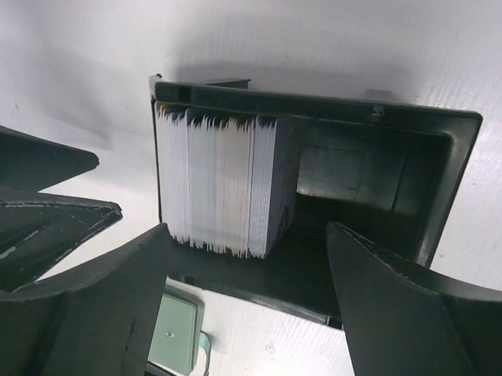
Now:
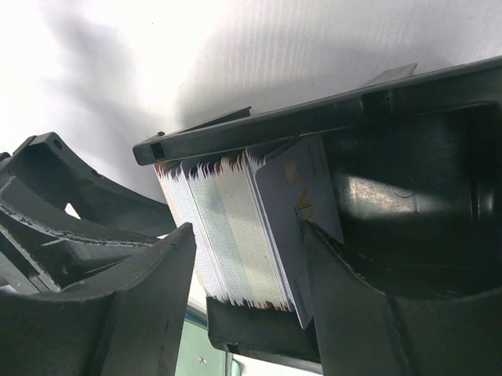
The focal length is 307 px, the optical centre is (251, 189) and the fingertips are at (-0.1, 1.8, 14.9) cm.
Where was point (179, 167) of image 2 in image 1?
[183, 112]
